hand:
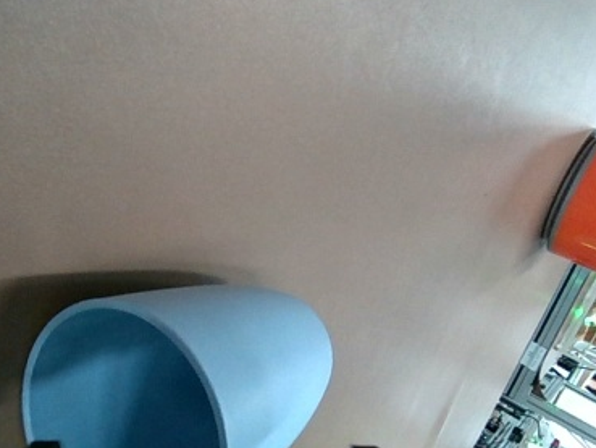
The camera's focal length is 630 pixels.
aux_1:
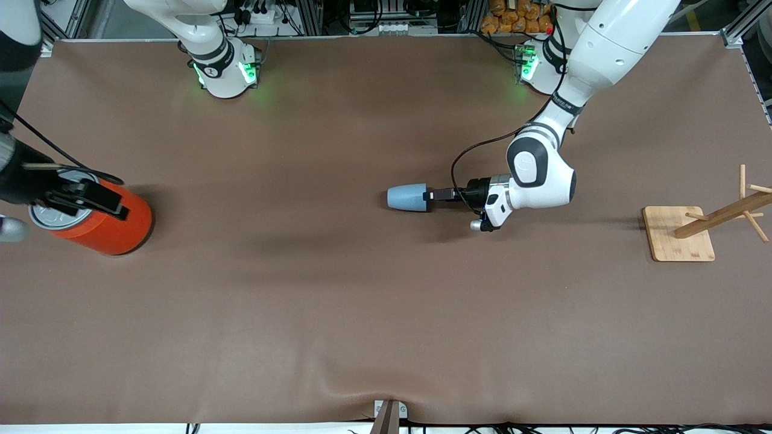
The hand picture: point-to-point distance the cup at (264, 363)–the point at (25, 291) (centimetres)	7.7
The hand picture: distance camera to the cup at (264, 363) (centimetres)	19.4
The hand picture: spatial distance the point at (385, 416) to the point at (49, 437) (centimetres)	48.6
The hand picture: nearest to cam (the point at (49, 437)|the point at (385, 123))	point at (49, 437)
